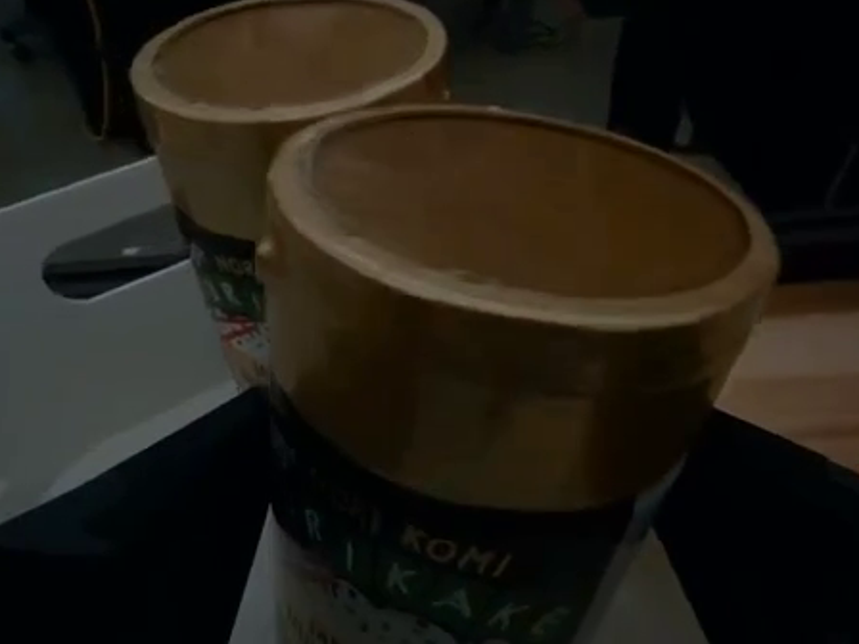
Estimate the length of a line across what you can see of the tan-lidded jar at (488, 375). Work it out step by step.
True size ≈ 5.1 cm
Edge pixels: (273, 375), (723, 375)
Apparent size = 723 − 273 = 450 px
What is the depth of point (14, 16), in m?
2.836
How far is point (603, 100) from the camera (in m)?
2.066
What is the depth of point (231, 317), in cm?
11.5
